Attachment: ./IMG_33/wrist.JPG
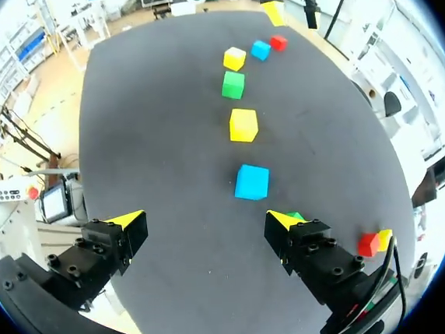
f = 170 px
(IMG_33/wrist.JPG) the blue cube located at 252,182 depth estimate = 16.9 cm
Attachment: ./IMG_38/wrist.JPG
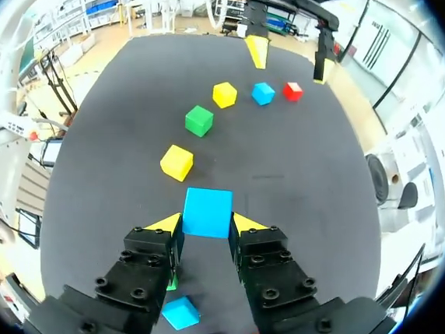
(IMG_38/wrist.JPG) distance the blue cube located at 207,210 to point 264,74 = 37.5 cm
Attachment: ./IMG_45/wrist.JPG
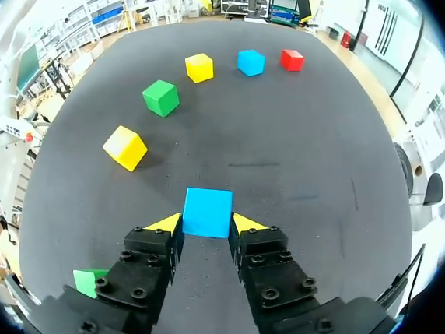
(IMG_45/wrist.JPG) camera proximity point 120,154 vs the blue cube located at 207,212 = the blue cube located at 207,212
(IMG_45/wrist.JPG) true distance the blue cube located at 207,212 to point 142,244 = 4.8 cm
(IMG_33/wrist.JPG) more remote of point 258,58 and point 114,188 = point 258,58
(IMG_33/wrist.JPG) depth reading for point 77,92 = 110.8 cm
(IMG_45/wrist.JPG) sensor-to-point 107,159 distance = 15.7 cm
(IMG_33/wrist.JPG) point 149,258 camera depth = 15.5 cm
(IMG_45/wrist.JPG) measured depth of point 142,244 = 6.0 cm
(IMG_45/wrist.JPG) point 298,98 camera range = 20.6 cm
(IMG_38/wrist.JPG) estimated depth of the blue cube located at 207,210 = 10.2 cm
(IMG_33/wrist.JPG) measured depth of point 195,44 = 28.9 cm
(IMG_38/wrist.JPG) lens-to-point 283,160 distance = 25.5 cm
